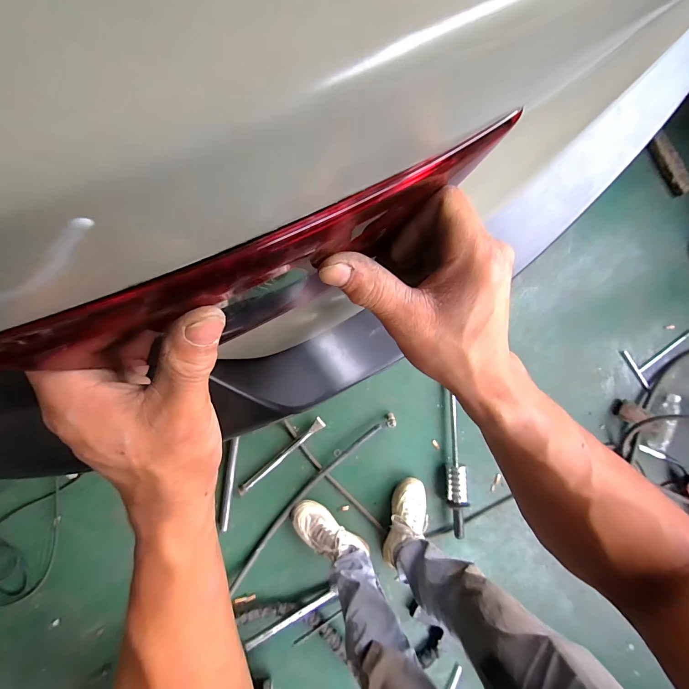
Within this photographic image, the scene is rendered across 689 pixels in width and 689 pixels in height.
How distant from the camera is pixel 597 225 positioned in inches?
53.24

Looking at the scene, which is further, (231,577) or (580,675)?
(231,577)

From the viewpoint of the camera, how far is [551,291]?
1227mm

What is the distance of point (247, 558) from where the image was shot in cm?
103.0

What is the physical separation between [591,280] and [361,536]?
1223 millimetres

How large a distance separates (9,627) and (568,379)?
6.153ft

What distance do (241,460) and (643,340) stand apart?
4.804ft

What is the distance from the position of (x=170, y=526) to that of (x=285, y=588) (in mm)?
1101

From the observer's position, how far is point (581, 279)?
1.25 metres

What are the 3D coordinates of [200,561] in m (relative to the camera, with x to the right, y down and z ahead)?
(-0.083, 0.125, 0.195)

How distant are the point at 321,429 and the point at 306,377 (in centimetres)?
75.1

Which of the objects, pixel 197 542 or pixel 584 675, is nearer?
pixel 197 542

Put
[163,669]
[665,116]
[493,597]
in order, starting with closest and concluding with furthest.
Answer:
[163,669] → [665,116] → [493,597]

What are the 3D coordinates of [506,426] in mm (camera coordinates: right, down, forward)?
(103, 52, 217)

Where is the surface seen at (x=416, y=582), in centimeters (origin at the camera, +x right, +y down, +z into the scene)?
(18.1, 59.6, 85.1)

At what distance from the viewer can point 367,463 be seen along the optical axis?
1083 millimetres

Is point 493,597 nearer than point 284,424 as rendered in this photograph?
Yes

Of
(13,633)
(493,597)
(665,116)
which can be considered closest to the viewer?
(665,116)

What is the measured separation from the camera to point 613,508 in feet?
0.77

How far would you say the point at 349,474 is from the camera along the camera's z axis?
107.2cm

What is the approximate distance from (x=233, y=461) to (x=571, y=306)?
50.38 inches

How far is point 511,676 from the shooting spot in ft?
1.71

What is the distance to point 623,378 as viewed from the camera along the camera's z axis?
1196mm
